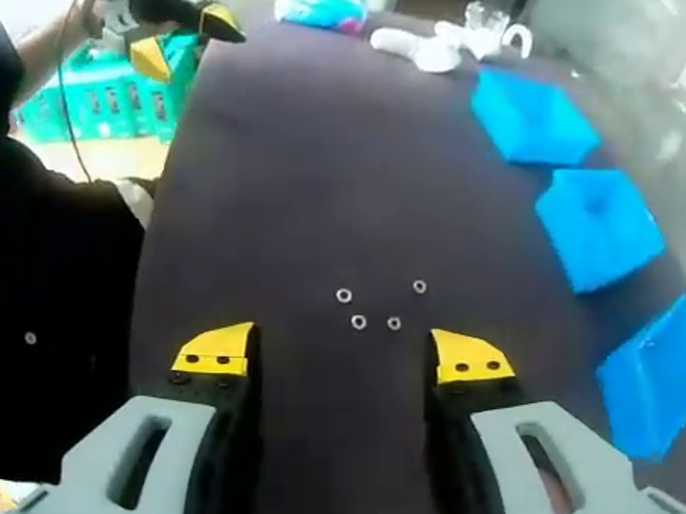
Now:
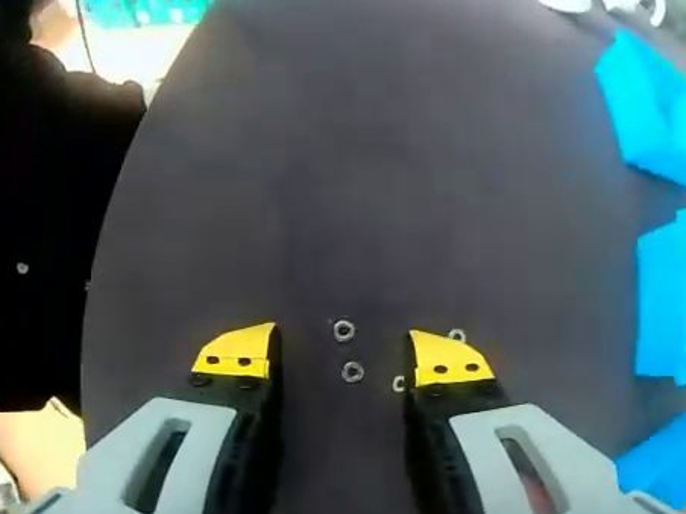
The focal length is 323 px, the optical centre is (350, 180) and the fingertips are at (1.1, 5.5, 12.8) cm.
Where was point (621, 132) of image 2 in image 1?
[498, 142]
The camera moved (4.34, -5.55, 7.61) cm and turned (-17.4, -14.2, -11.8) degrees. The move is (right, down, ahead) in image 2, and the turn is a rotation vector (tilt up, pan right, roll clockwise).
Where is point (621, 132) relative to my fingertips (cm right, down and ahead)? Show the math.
Same point in image 1: (498, 142)
Lens distortion: too large to triangulate
Depth ≈ 19.8 cm
Right of the camera ≈ 22.8 cm
Down from the camera ≈ -4.0 cm
From the fingertips = (right, down, depth) - fingertips = (22.8, -4.0, 19.8) - (1.1, 5.5, 12.8) = (21.7, -9.5, 7.0) cm
Between the fingers? no
